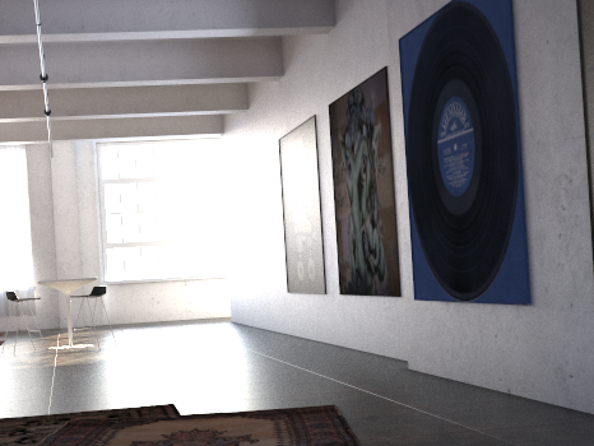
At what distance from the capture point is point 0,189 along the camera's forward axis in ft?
73.8

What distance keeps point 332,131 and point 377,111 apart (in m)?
1.85

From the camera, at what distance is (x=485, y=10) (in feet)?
24.4

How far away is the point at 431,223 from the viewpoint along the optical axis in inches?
342

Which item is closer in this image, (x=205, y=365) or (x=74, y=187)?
(x=205, y=365)

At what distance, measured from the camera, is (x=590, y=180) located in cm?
609

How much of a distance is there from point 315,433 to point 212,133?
15.2 metres

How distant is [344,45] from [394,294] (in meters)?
2.89

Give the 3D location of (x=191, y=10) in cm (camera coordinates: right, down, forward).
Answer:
(-111, -223, 1191)

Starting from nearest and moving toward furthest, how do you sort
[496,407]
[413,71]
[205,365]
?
[496,407] → [413,71] → [205,365]

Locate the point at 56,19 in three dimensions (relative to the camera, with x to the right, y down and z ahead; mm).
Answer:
(-2490, -2102, 11622)

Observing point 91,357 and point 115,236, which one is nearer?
point 91,357

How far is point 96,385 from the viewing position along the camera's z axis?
950 cm

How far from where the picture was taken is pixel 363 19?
11127mm

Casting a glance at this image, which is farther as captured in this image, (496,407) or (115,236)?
(115,236)

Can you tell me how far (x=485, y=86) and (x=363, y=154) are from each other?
3.89 meters

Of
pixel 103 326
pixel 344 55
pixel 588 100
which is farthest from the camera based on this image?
pixel 103 326

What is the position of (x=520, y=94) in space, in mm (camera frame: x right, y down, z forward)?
(1351, -775, 6973)

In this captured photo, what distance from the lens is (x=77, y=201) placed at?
22.7 meters

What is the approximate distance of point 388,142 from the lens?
10503 millimetres

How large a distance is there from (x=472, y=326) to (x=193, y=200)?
16.0 meters

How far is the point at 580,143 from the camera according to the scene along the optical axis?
6223mm

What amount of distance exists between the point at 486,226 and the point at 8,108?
1125 centimetres
